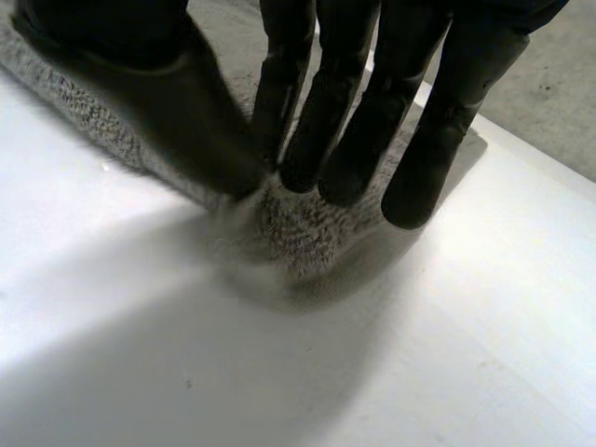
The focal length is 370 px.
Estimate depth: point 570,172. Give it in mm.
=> 520
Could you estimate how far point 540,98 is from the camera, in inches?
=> 21.7
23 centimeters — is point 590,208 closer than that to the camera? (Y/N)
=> N
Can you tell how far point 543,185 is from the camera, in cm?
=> 45.5
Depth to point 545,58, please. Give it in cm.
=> 53.4
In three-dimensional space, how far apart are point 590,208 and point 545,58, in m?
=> 0.239
